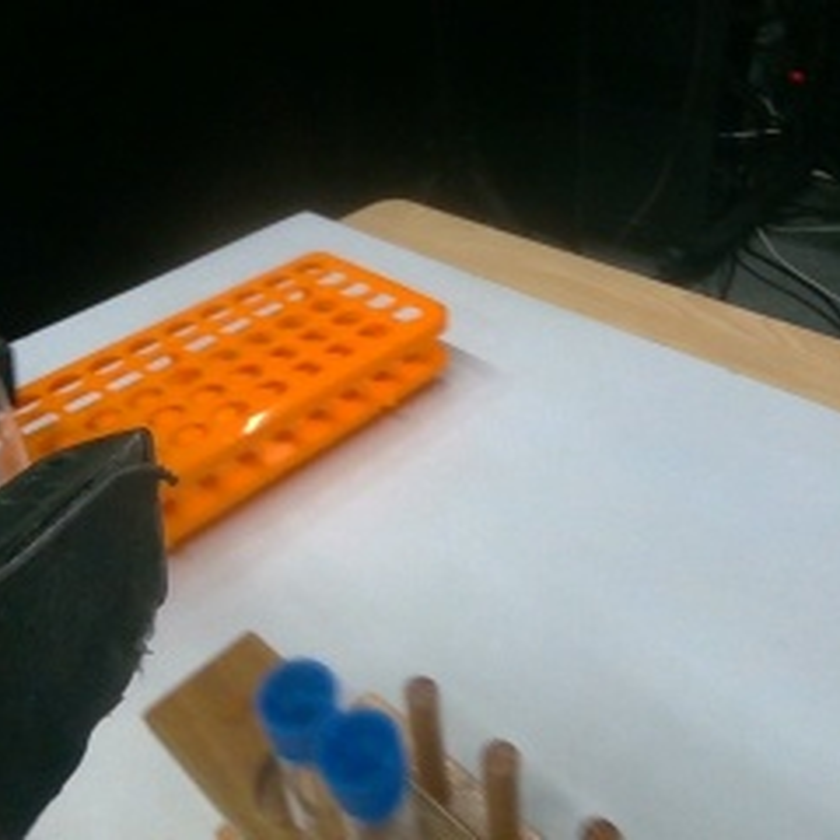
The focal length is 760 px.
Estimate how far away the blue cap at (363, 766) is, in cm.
13.3
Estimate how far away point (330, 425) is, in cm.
39.0
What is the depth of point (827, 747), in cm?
25.8
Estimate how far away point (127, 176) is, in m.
1.119
